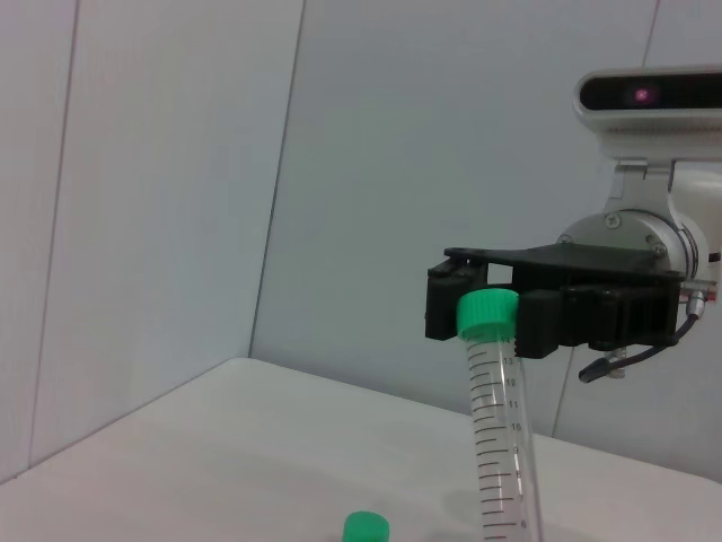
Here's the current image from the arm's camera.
does the spot at 53,355 sit further than 0.24 m away from the lens -> yes
Please tell me the depth of the spot at 540,420 as seen from the camera. -> 0.838 m
Estimate the camera's range to the spot at 558,38. -> 0.761 m
What's the z-distance of the spot at 593,115 from the camera? -> 0.363 m
Is the spot at 94,105 further back in the scene than the spot at 469,52? -> no
How far off is the spot at 222,510 from whoever took this picture? -> 0.519 m
